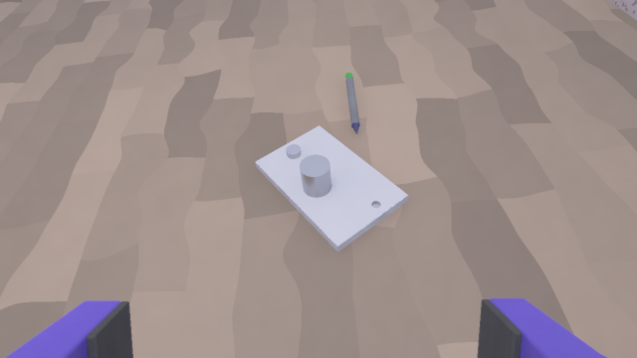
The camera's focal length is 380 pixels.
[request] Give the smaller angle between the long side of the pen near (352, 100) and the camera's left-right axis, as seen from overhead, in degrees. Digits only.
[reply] 89
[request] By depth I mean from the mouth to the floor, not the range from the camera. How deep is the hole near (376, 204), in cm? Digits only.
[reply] 0.5
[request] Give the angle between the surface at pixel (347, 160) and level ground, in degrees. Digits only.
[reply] 0
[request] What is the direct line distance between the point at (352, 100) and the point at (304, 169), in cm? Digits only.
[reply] 14.8
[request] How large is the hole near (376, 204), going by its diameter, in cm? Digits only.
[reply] 0.8
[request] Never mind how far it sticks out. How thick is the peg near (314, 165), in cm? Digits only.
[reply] 2.8
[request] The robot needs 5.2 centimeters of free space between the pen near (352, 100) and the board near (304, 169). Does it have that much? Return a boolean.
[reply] False
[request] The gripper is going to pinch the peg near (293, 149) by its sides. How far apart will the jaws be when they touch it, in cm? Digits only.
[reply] 1.5
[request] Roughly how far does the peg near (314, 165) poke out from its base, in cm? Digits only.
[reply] 2.9
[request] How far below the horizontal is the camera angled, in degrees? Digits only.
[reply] 48
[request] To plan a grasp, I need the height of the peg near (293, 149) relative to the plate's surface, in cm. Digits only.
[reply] 0.7
